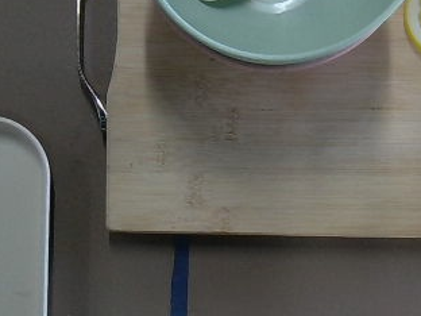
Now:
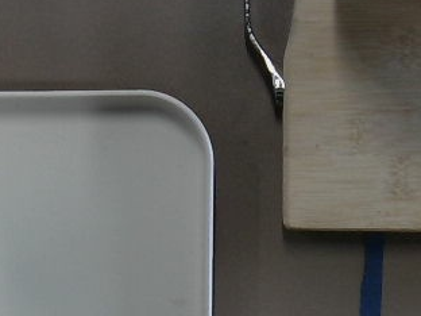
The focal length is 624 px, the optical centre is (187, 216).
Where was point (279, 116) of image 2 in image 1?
[105, 141]
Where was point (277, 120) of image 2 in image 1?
[103, 144]
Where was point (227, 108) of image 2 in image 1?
[64, 133]
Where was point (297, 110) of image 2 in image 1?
[115, 136]
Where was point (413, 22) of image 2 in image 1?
[204, 71]
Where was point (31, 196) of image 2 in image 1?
out of view
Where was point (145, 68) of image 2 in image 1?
out of view
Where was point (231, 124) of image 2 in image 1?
[67, 146]
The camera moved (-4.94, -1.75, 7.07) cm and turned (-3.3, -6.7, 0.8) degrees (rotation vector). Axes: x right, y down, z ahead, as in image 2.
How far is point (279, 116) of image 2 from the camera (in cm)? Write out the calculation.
Same point in image 1: (105, 141)
Lens distortion: small
Without the rotation = (105, 141) rotated by (3.3, 6.7, -0.8) degrees = (177, 106)
Parallax in x = 177 − 279 = -102 px
Pixels from centre = 177 − 187 = -10 px
Depth = (focal length × move right − pixels from centre × move ahead) / parallax = (624 × (-4.94) − (-10) × 7.07) / (-102) = (-3082.56 − (-70.7)) / (-102) = -3011.86 / (-102) = 29.5 cm
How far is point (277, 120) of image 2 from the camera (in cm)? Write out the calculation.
Same point in image 1: (103, 144)
Lens distortion: small
Without the rotation = (103, 144) rotated by (3.3, 6.7, -0.8) degrees = (175, 109)
Parallax in x = 175 − 277 = -102 px
Pixels from centre = 175 − 187 = -12 px
Depth = (focal length × move right − pixels from centre × move ahead) / parallax = (624 × (-4.94) − (-12) × 7.07) / (-102) = (-3082.56 − (-84.84)) / (-102) = -2997.72 / (-102) = 29.4 cm
